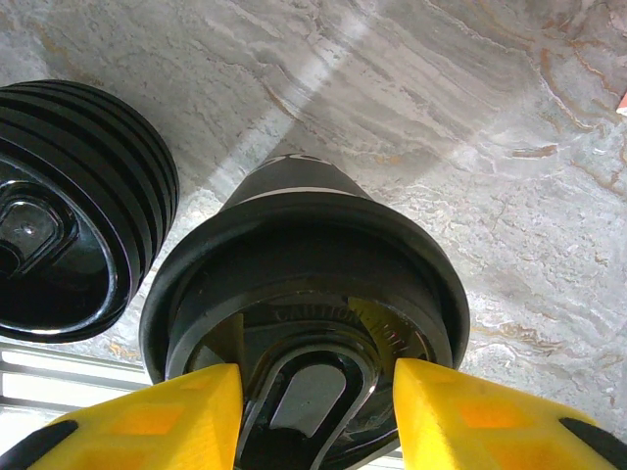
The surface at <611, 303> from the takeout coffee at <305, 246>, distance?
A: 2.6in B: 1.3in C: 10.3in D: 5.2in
C
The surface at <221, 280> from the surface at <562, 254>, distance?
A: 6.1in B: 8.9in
B
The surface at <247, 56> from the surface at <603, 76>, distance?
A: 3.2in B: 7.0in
B
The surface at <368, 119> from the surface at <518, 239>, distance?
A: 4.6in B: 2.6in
A
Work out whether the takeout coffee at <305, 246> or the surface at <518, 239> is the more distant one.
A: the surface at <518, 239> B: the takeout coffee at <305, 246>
A
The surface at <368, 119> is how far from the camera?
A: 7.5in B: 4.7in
A
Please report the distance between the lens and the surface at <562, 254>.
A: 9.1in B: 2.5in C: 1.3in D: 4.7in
A
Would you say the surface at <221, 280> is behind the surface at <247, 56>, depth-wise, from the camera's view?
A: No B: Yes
A
